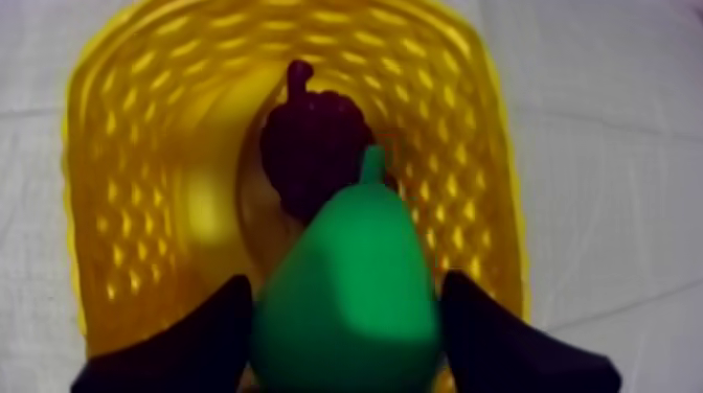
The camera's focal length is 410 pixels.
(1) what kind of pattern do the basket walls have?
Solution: They have a woven-looking pattern of small repeated bumps or dimples.
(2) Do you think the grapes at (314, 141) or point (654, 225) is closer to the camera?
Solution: The grapes at (314, 141)
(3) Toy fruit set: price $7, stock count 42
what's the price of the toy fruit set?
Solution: The toy fruit set costs $7.
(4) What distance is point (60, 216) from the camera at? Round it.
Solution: 20 cm
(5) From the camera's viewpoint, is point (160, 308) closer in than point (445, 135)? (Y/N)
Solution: Y
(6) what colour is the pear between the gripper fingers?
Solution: green
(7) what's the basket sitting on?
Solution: a pale, whitish cloth-like surface
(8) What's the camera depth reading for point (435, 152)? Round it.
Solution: 22 cm
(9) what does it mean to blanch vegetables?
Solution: boil briefly, then cool in ice water
